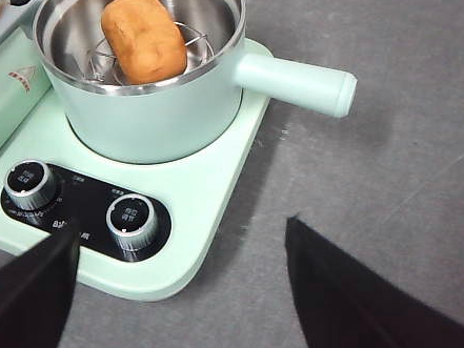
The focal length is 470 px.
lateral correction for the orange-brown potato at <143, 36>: left
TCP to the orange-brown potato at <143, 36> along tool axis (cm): 23.6
